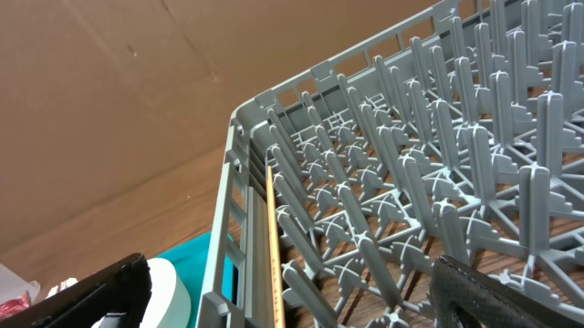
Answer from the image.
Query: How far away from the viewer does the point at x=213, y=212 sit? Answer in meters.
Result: 0.459m.
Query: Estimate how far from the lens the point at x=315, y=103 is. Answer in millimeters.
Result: 467mm.
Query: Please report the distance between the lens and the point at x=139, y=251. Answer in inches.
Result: 18.5in.
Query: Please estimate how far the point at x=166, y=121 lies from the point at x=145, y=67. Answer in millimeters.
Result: 112mm.
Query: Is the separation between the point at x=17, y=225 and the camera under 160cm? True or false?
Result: True.
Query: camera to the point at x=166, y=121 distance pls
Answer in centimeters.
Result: 61.5cm.
